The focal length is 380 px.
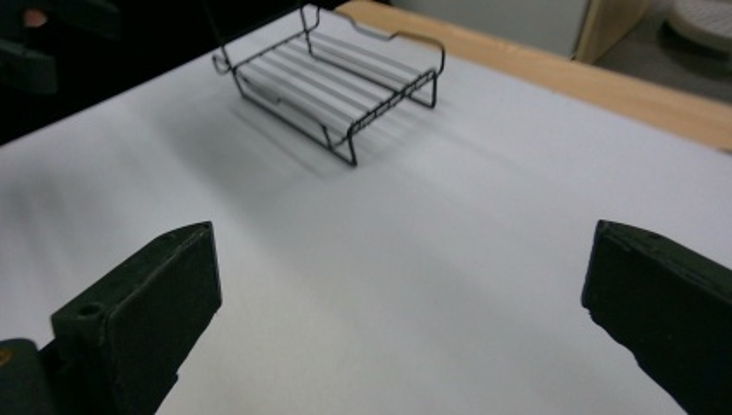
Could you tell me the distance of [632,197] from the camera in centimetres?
27.2

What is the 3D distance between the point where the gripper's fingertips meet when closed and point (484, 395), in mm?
139

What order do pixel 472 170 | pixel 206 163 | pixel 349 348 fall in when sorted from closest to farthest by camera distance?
pixel 349 348
pixel 472 170
pixel 206 163

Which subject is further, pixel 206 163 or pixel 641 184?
pixel 206 163

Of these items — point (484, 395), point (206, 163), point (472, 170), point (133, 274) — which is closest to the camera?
point (133, 274)

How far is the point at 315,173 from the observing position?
33.1 centimetres

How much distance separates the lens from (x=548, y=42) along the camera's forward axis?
1368 millimetres

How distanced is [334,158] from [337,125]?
49 mm

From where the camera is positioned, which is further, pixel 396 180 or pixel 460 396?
pixel 396 180

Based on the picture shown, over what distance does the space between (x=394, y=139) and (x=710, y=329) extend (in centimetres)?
29.9

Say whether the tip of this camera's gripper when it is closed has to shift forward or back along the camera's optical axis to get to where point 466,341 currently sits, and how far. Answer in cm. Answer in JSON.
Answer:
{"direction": "forward", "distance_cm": 10.7}

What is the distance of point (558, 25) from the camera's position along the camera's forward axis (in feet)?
4.29

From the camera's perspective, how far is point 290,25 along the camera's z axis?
21.68 inches

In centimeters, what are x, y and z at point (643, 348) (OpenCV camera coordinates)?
(5.6, 2.9, 7.5)

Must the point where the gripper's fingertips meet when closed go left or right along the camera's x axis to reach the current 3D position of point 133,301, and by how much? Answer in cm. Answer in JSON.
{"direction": "left", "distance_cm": 4.7}

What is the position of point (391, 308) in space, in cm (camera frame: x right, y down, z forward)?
(1.6, 6.4, 23.8)

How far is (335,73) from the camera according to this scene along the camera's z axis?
0.44 m

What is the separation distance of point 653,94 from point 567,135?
12.8cm

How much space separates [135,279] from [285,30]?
1.808 feet

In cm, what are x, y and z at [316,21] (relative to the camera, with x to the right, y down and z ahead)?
(-7.0, -26.9, 54.3)

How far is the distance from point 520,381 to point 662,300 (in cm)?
15.4

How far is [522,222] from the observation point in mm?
270

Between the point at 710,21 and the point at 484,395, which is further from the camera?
the point at 710,21

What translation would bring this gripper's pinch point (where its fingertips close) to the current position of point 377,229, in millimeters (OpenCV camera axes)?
(0, 10, 170)

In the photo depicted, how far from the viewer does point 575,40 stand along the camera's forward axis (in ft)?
4.28

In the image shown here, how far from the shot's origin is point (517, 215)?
274mm

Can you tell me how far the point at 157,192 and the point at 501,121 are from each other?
32.1cm
